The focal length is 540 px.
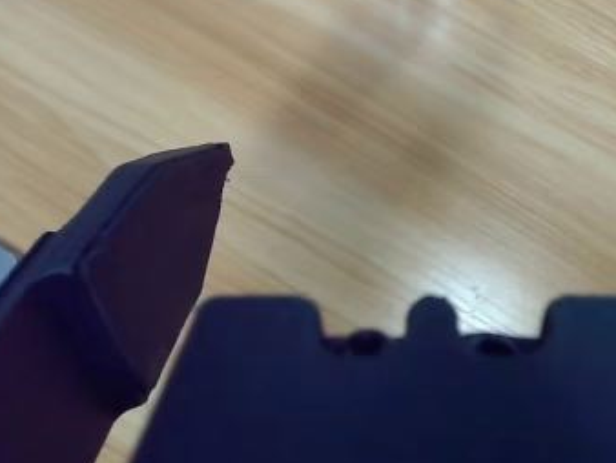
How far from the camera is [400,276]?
33.9 cm

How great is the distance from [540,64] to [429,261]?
15.0 centimetres

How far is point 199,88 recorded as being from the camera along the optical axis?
363mm

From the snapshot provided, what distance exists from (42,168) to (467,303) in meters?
0.28

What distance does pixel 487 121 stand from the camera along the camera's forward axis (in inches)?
13.09

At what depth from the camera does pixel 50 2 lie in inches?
14.95

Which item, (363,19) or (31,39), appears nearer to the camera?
(363,19)

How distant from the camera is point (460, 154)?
0.34 meters

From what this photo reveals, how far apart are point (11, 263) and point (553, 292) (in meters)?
0.33

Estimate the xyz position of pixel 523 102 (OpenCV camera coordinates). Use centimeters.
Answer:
(13.9, -8.3, 32.9)

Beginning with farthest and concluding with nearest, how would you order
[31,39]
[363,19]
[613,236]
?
[31,39] > [363,19] > [613,236]

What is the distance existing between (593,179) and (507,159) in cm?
5.8

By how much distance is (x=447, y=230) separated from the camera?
33.6cm

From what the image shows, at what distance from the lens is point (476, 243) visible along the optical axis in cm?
33.2

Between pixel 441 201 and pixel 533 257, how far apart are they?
69 mm

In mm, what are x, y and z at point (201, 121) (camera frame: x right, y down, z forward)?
(-66, -71, 362)

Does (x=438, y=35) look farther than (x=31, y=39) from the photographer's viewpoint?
No

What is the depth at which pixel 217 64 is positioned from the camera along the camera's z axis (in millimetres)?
362

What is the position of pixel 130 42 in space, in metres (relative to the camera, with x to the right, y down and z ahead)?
(-0.112, -0.122, 0.371)

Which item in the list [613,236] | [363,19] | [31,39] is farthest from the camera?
[31,39]

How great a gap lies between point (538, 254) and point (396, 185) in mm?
101

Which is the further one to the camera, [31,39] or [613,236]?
[31,39]

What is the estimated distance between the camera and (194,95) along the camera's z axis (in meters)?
0.36
